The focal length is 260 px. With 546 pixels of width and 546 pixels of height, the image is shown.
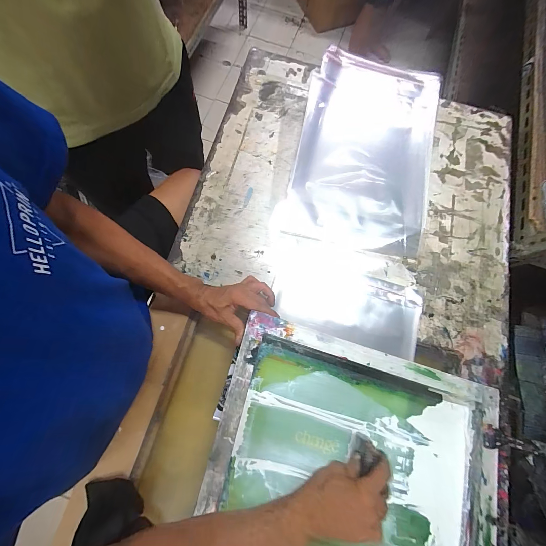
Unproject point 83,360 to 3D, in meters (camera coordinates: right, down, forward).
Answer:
(-0.168, 0.077, 0.233)

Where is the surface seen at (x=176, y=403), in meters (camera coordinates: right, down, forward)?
(-0.183, 0.249, 0.498)

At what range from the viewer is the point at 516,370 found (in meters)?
0.678

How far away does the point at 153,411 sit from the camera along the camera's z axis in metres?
0.457

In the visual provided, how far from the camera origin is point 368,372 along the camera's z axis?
479 mm

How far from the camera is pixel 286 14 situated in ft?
5.819

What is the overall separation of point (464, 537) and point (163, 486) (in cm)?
49.7

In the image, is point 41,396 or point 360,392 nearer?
point 41,396

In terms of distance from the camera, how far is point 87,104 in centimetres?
48.8

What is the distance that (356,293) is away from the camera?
0.543 metres

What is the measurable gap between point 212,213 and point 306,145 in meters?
0.280

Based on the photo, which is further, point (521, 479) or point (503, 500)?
point (521, 479)

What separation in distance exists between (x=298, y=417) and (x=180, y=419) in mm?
223

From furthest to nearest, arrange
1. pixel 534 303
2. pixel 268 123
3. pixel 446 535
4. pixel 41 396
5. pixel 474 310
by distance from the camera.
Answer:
pixel 534 303 > pixel 268 123 > pixel 474 310 > pixel 446 535 > pixel 41 396

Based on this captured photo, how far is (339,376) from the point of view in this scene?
473mm

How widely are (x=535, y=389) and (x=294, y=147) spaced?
850 mm

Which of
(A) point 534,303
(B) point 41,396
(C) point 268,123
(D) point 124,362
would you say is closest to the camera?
(B) point 41,396

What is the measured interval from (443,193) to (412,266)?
0.207 meters

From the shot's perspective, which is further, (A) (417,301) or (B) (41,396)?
(A) (417,301)

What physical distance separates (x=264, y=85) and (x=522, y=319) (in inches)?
36.51

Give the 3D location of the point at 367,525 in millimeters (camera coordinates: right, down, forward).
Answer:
(114, 304, 316)

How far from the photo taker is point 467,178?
2.063 ft

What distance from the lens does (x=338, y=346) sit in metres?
0.452
